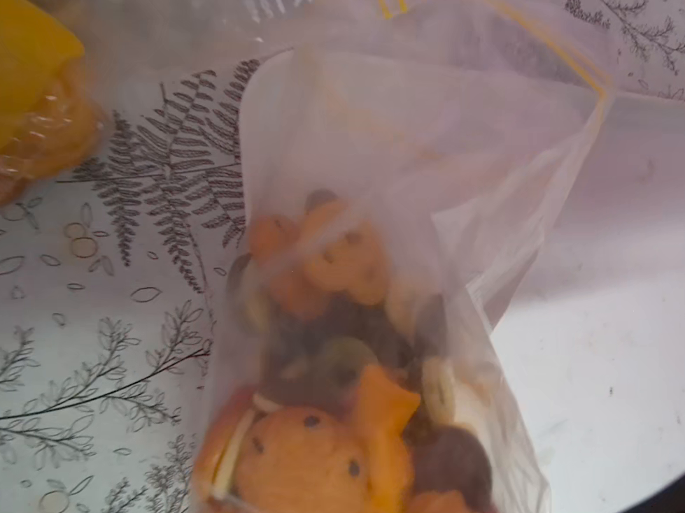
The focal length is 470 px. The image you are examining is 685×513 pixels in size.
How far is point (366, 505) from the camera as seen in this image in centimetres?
12.7

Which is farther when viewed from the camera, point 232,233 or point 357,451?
point 232,233

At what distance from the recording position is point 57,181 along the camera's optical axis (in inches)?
8.42

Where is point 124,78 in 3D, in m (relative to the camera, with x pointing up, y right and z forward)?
(0.065, -0.084, 0.223)

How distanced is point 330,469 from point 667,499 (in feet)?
0.29

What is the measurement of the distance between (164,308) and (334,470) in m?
0.11

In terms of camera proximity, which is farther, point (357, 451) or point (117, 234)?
point (117, 234)

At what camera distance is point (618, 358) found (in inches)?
9.79

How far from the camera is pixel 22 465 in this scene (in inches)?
7.80

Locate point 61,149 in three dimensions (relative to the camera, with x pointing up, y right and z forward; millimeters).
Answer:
(33, -95, 196)

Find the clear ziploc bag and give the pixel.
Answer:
[371,191]

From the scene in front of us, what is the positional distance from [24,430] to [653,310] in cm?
31.6

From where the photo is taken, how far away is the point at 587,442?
238mm

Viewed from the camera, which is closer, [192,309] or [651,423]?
[192,309]

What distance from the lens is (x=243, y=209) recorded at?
0.738 ft

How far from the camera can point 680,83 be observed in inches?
11.25

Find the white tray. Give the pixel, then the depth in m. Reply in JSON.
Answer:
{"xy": [662, 322], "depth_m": 0.258}

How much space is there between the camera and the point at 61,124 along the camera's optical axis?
0.19m

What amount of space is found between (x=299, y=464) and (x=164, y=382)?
0.299ft
